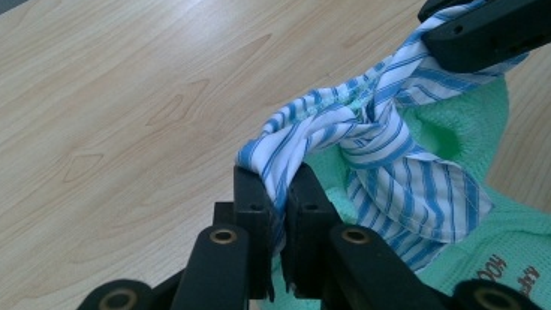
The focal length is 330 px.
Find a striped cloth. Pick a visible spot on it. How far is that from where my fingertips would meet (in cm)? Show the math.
Where the fingertips would meet: at (262, 188), depth ≈ 11.4 cm
Striped cloth: at (421, 201), depth ≈ 10.6 cm
Ahead = object depth - fingertip depth = 10.6 - 11.4 = -0.8 cm
Right of the fingertips ≈ 5.1 cm
Down from the fingertips ≈ 0.4 cm
Total distance = √(ahead² + right² + down²) = √((-0.8)² + 5.1² + 0.4²) = 5.2 cm
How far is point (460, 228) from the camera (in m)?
0.103
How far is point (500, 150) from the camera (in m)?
0.229
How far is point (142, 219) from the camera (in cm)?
21.0
